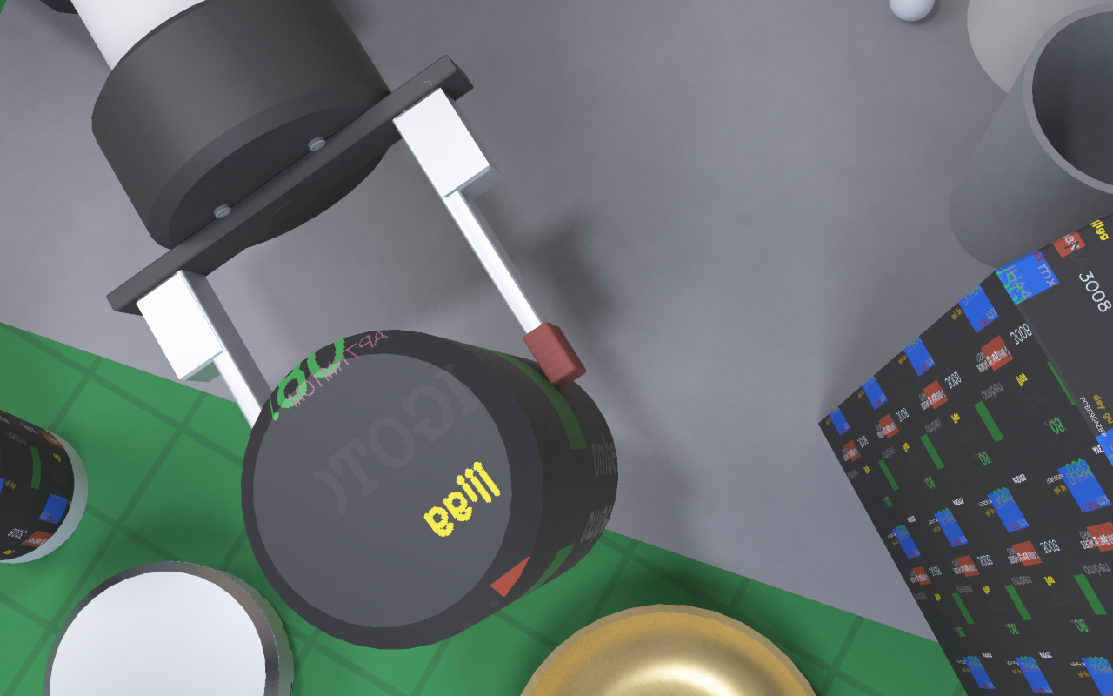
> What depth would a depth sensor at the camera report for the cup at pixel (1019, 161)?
42.9 centimeters
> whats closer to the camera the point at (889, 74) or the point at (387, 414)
the point at (387, 414)
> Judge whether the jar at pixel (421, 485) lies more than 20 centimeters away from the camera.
yes
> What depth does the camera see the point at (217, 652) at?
44.4 centimeters
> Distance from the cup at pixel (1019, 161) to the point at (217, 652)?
33.3 centimeters
